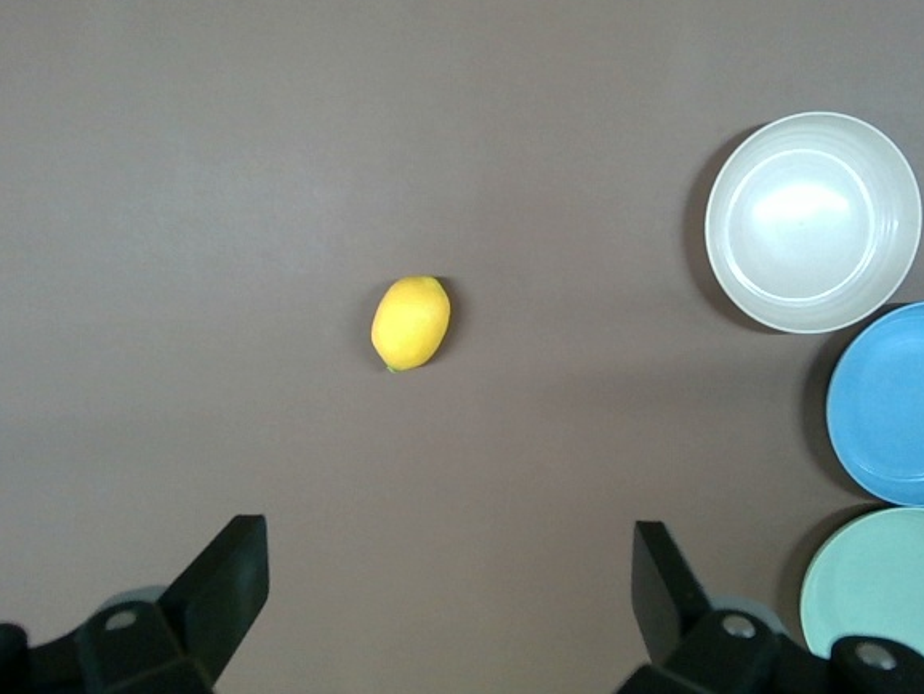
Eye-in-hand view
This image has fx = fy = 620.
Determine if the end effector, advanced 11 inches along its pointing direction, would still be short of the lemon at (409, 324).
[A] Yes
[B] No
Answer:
A
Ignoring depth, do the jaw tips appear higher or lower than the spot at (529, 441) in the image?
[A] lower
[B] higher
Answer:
A
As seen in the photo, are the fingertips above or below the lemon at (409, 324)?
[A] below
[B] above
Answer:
A
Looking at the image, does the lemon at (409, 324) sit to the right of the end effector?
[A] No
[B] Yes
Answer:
A
